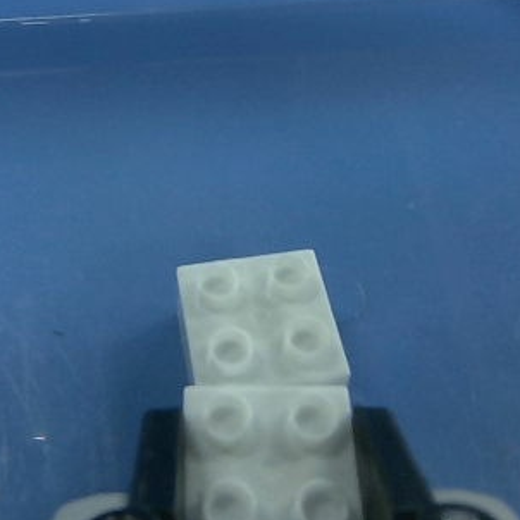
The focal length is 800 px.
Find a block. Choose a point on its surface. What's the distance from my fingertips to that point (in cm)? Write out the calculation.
Where the fingertips would meet: pixel (269, 464), depth ≈ 16.0 cm
Block: pixel (257, 312), depth ≈ 16.9 cm
Forward = object depth − fingertip depth = 16.9 − 16.0 = 0.9 cm
Right of the fingertips ≈ -0.2 cm
Down from the fingertips ≈ -2.9 cm
Distance = √(forward² + right² + down²) = √(0.9² + (-0.2)² + (-2.9)²) = 3.0 cm
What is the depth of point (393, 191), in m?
0.22
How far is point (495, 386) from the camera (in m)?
0.18
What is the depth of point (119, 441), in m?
0.17
